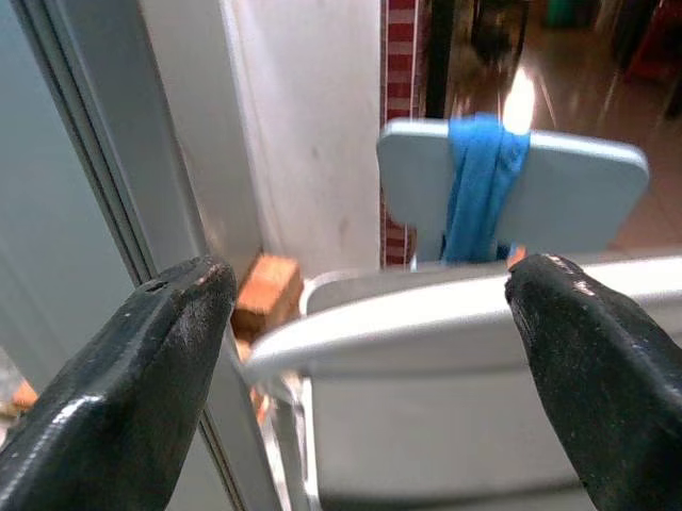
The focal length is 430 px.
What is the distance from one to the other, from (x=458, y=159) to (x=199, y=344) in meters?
0.577

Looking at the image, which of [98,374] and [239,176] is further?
[239,176]

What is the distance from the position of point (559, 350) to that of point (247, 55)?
915 mm

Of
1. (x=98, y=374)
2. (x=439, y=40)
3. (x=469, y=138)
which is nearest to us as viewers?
(x=98, y=374)

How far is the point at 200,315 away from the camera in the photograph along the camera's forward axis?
3.26 inches

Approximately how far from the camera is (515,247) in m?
0.676

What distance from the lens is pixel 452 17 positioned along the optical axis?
32.16 inches

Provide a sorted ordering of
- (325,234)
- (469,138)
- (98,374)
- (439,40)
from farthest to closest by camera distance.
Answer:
(325,234)
(439,40)
(469,138)
(98,374)

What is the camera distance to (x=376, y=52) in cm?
80.6

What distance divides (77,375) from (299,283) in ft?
3.292

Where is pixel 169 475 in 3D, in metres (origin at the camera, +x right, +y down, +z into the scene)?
(-0.028, 0.037, 0.070)

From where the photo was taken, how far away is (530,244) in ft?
2.151

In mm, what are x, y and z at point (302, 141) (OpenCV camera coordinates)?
(-84, -236, 941)

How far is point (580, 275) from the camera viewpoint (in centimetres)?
8.4

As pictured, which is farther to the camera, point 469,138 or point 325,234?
point 325,234

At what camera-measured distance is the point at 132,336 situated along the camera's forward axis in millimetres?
66

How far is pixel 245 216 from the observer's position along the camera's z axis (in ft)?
3.102

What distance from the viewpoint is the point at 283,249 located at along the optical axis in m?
1.142

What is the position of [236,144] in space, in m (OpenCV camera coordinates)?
(-0.212, -0.213, 0.874)

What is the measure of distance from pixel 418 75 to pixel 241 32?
357mm

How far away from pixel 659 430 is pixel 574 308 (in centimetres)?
2.3

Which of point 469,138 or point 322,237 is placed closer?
point 469,138

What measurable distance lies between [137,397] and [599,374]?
0.234ft
